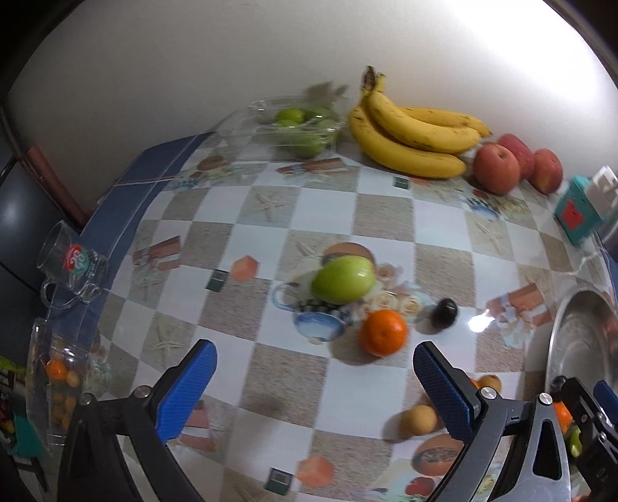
1. Suppose the dark cherry at x=445, y=312 gets bumped rightward in the photo. Does that move it toward the centre?
No.
2. If the gripper were lined up over the green fruit at x=346, y=277 but meant to reach the dark cherry at x=445, y=312, which way should it shift in the image, right or left?
Right.
